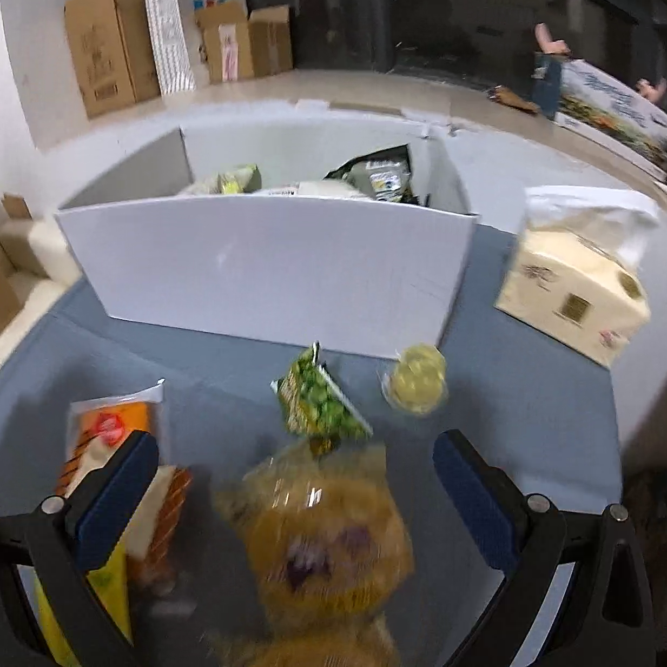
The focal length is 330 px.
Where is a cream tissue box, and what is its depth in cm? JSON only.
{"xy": [574, 299], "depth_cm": 19.0}
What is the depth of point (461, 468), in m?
0.083
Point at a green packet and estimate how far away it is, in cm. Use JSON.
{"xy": [320, 408], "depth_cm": 17.1}
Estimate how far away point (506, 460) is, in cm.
17.2
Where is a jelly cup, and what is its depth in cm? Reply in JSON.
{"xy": [417, 386], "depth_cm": 19.7}
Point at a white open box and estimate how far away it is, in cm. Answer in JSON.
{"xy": [271, 278], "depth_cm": 19.9}
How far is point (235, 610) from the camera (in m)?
0.131
